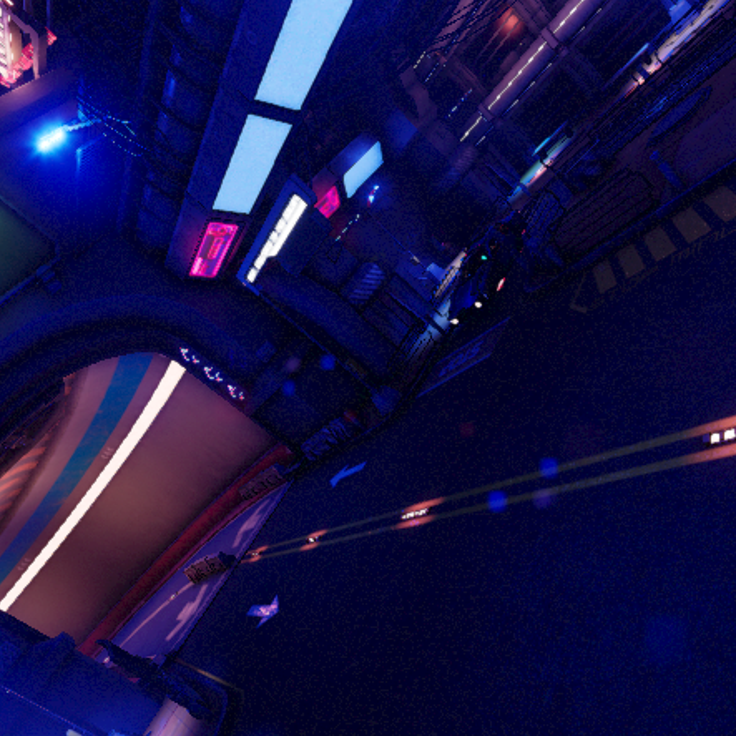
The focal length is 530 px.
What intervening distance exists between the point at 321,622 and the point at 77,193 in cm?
1555

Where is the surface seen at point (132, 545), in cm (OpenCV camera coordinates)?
(-1842, 1414, 4178)

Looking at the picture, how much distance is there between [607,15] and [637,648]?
31.7 meters

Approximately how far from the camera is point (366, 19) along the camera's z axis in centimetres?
2574

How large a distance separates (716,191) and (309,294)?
51.6ft

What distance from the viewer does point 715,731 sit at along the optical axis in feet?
13.4

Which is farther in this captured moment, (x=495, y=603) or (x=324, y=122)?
(x=324, y=122)

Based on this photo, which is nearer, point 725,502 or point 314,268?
point 725,502

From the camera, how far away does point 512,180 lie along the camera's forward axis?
111 ft

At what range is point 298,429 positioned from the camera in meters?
26.1

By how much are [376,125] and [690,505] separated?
31358mm

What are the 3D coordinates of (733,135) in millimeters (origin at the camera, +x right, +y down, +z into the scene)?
(8358, -5241, 12214)

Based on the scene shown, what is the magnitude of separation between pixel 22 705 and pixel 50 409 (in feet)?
51.5

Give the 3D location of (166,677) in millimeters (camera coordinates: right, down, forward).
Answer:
(-5976, 9269, 15405)

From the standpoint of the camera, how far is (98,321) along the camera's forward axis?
934 inches

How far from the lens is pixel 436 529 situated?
10.8 m

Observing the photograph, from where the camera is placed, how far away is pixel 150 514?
131ft

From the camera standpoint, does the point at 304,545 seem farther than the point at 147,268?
No

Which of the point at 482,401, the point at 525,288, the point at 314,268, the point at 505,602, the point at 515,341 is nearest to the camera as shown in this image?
the point at 505,602

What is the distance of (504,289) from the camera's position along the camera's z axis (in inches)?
774

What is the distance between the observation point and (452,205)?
33.2 m

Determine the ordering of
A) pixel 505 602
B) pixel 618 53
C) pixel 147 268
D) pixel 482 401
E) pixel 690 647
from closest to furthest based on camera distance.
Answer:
1. pixel 690 647
2. pixel 505 602
3. pixel 482 401
4. pixel 147 268
5. pixel 618 53

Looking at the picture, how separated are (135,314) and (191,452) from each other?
13479 millimetres
